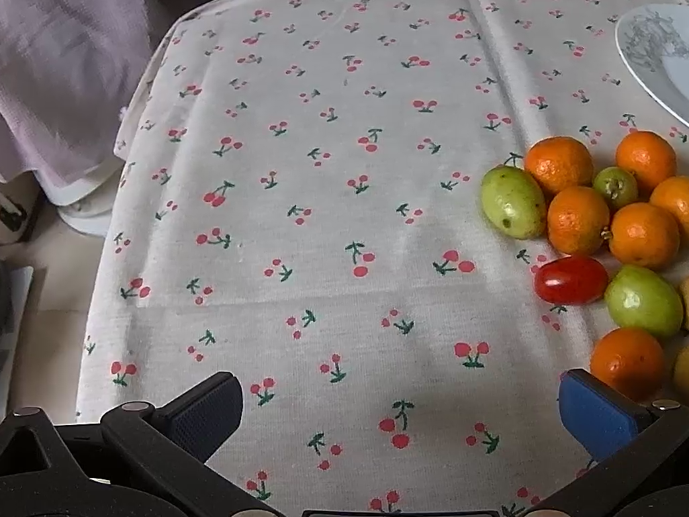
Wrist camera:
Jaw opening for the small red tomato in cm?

2.0 centimeters

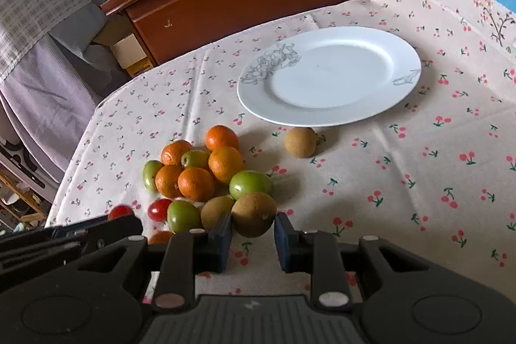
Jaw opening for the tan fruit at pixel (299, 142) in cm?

2.7 centimeters

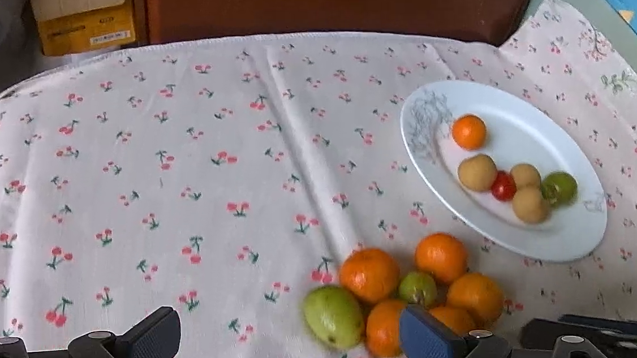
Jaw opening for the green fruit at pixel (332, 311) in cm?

2.8 centimeters

